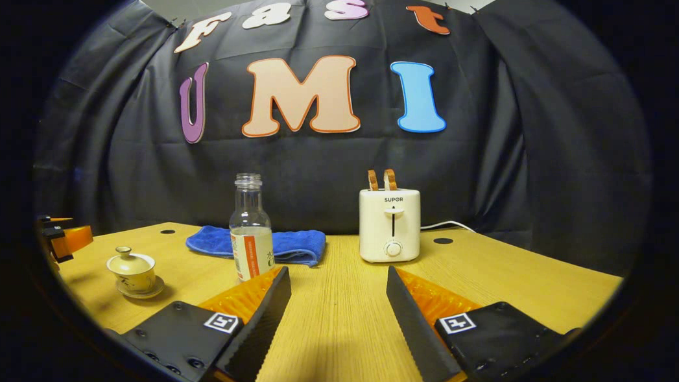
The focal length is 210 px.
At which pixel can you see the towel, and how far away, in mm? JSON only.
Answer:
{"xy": [291, 246], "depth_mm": 425}

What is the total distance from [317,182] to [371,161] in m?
0.17

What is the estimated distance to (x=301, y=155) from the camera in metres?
0.59

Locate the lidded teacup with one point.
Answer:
[132,268]

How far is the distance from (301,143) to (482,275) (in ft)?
1.93

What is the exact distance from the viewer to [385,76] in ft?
1.83

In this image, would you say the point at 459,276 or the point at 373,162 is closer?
the point at 459,276

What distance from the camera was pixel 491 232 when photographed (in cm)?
58.7

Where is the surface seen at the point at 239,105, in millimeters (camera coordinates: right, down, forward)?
(-342, -325, 587)

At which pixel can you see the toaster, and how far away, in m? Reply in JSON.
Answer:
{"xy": [390, 224], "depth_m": 0.376}

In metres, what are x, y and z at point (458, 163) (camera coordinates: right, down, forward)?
(0.376, -0.096, 0.572)

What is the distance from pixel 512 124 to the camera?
1.655ft

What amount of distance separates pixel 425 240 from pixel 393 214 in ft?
0.76

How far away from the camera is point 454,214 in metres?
0.60

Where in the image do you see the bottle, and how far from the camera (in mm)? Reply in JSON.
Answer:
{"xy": [250, 227], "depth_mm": 263}

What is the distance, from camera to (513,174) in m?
0.54

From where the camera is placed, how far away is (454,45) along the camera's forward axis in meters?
0.53

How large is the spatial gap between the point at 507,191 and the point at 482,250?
347 mm

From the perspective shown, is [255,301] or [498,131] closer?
[255,301]

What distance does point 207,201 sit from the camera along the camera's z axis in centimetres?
63.6

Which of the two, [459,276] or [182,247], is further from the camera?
[182,247]
